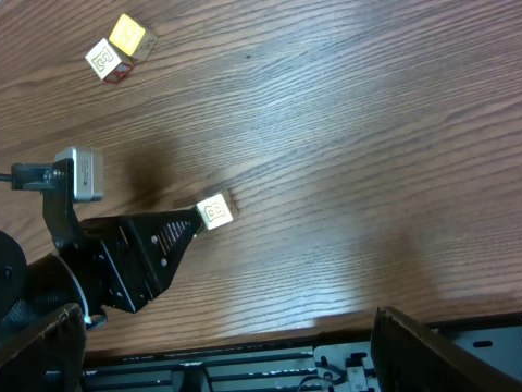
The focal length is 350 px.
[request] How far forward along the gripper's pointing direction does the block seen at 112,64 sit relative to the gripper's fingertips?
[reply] 0.304 m
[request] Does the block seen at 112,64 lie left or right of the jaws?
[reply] left
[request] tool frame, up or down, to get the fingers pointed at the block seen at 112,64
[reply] up
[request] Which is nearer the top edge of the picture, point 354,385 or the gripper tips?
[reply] the gripper tips
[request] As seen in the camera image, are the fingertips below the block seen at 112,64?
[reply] yes
